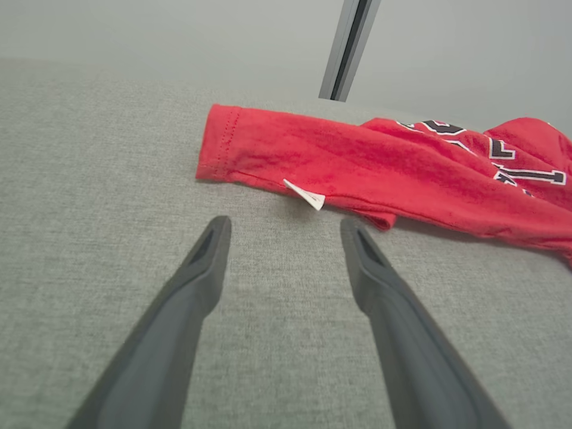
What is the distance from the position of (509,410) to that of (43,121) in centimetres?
34.1

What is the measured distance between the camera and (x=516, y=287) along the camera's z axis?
6.91 inches

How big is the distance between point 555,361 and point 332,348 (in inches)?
4.89

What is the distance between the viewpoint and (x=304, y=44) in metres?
0.585

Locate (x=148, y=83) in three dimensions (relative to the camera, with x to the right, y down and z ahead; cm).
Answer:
(-14.7, -14.0, 30.9)

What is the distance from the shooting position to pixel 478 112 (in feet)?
2.335

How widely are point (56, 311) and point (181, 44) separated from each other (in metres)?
0.593

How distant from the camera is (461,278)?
17.3 centimetres

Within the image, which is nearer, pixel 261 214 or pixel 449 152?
pixel 261 214

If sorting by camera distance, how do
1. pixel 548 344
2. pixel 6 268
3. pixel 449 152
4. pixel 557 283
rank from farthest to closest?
pixel 449 152 → pixel 557 283 → pixel 548 344 → pixel 6 268

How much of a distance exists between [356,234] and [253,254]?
0.079 metres

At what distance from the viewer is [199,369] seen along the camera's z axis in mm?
119

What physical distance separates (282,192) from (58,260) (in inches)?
4.93

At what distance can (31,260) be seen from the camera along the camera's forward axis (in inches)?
5.40

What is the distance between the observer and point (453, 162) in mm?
201

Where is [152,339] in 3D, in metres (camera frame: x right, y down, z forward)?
(-0.028, 0.027, 0.063)

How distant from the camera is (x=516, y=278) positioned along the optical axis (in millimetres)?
180

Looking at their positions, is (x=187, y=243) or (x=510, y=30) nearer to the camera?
(x=187, y=243)

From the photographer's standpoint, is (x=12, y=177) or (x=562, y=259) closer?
(x=12, y=177)

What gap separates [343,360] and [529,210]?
0.179 meters

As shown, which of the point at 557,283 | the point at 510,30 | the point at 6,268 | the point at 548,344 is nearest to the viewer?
the point at 6,268

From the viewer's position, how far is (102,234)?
0.504 feet

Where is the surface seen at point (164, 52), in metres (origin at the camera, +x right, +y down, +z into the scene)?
(-0.243, -0.324, 0.574)
